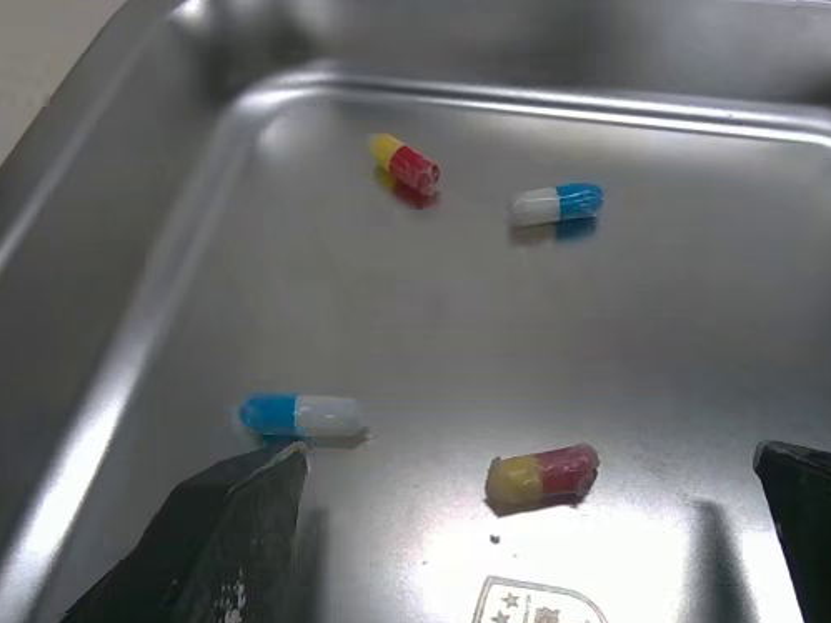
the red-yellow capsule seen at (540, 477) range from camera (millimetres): 115
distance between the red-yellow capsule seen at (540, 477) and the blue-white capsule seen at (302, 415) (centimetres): 4.5
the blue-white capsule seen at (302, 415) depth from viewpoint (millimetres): 120
